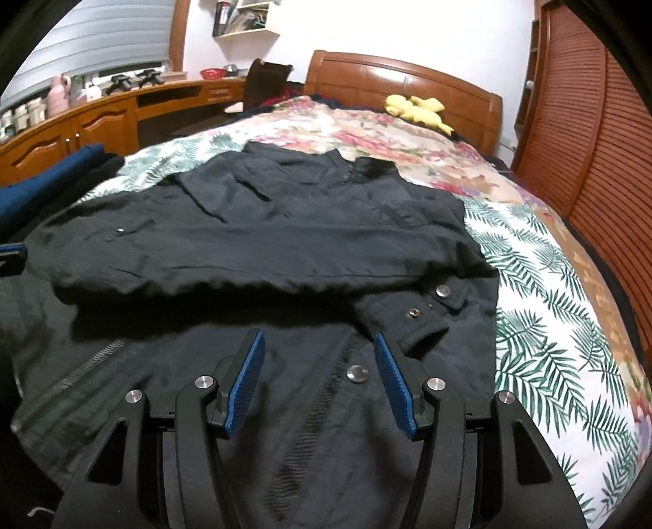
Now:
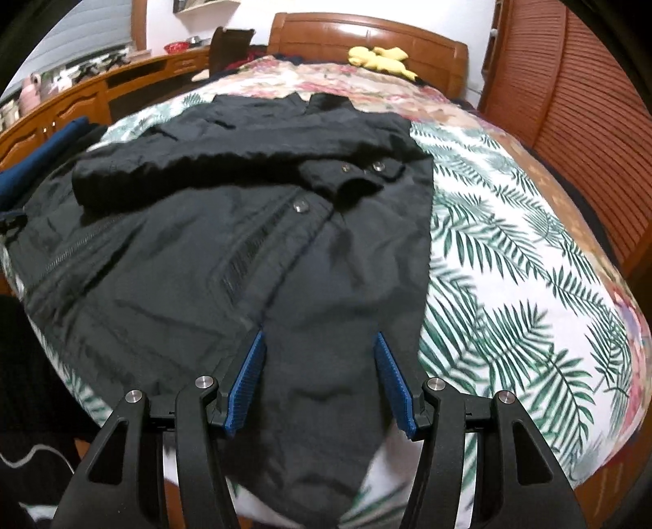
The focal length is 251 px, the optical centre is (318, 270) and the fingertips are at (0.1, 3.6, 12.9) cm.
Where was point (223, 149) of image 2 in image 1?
[255, 273]
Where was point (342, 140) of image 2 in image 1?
[407, 259]
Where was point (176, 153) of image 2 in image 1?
[190, 268]
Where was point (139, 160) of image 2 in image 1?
[139, 271]
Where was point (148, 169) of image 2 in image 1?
[151, 293]
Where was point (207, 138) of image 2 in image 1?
[234, 232]
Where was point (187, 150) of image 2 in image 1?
[206, 265]
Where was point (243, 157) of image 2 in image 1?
[283, 290]
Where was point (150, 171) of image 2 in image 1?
[154, 295]
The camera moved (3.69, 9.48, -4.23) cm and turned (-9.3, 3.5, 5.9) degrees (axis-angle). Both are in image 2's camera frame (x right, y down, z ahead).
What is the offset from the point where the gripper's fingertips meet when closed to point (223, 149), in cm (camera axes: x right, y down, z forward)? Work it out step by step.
In image 1: (255, 273)
Lens distortion: too large to triangulate
Depth by eye: about 21.0 cm
Right of the camera: about -9.2 cm
Down from the camera: about -11.7 cm
From the fingertips = (right, down, depth) - fingertips = (-9.2, -11.7, 21.0) - (0.1, 3.6, 12.9) = (-9.3, -15.3, 8.1) cm
If I closed now, would that point be between the fingertips? no
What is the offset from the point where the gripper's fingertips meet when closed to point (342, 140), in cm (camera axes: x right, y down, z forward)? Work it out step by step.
In image 1: (407, 259)
Lens distortion: too large to triangulate
Depth by eye: about 26.0 cm
Right of the camera: about 2.7 cm
Down from the camera: about -15.0 cm
From the fingertips = (right, down, depth) - fingertips = (2.7, -15.0, 26.0) - (0.1, 3.6, 12.9) = (2.6, -18.6, 13.1) cm
If I closed now, would that point be between the fingertips? no
